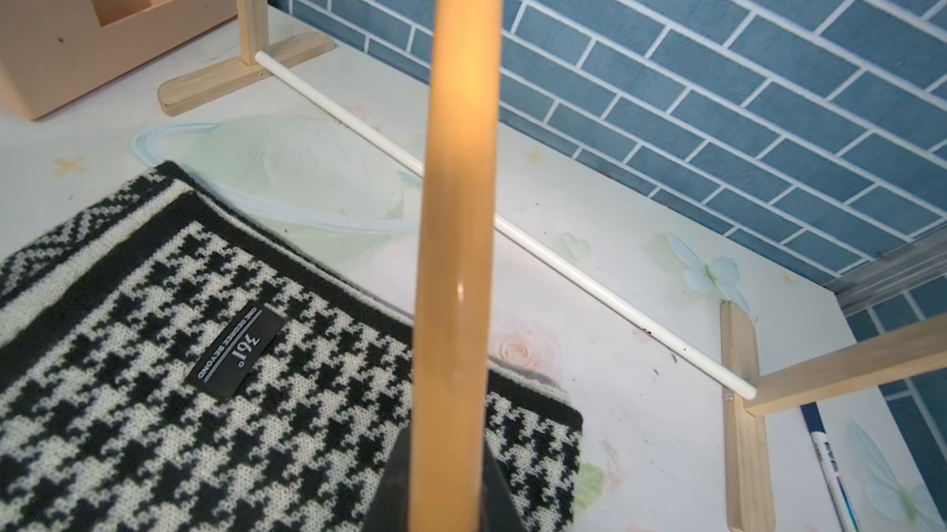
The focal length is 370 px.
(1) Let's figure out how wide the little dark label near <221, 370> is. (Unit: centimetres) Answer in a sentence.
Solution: In reality, the little dark label near <221, 370> is 2.7 centimetres wide.
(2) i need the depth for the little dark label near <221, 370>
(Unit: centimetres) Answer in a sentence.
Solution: In this image, the depth of the little dark label near <221, 370> is roughly 21.8 centimetres.
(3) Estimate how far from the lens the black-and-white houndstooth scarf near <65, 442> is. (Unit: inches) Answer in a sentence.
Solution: The depth of the black-and-white houndstooth scarf near <65, 442> is 7.1 inches.
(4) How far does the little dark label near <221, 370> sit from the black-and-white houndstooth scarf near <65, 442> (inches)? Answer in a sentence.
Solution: The straight-line distance between the black-and-white houndstooth scarf near <65, 442> and the little dark label near <221, 370> is 2.8 inches.
